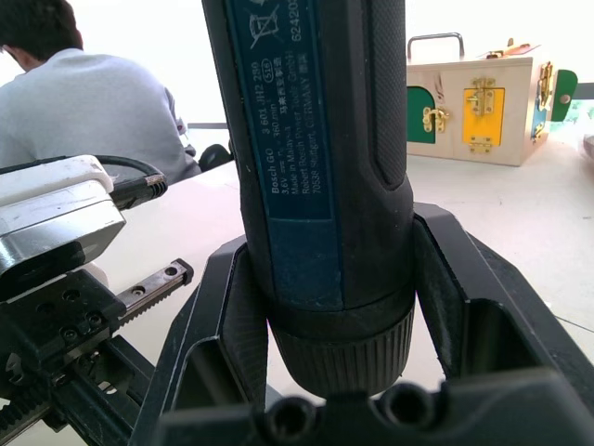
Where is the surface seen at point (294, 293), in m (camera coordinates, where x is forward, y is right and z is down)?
(0.075, -0.001, 0.015)

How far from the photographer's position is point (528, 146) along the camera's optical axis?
1.536ft

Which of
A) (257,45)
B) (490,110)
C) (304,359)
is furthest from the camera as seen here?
(490,110)

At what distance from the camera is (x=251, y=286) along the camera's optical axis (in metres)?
0.082

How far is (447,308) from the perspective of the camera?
6.4 cm

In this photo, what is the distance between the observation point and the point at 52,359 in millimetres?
121

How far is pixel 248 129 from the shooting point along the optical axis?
6.4 centimetres

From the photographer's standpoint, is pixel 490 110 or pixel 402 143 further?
pixel 490 110

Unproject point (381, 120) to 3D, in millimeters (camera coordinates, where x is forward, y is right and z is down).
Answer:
(63, 15, -17)

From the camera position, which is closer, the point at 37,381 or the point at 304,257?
the point at 304,257

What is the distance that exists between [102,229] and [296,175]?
8.5cm

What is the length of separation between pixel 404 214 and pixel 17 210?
10.7cm

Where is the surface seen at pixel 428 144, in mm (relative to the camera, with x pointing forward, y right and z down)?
(520, 186, -106)

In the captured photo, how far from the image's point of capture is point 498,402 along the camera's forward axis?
0.045 meters

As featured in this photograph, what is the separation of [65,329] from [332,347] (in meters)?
0.104

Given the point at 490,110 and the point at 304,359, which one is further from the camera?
the point at 490,110

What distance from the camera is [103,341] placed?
0.445ft

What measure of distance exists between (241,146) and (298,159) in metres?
0.011

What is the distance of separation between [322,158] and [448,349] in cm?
4.1

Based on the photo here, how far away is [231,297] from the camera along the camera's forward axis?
0.069 metres

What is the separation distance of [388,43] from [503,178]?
44.1cm

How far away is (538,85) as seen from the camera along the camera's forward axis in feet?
1.412

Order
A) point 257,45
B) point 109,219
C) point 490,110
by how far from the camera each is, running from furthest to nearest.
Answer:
point 490,110
point 109,219
point 257,45
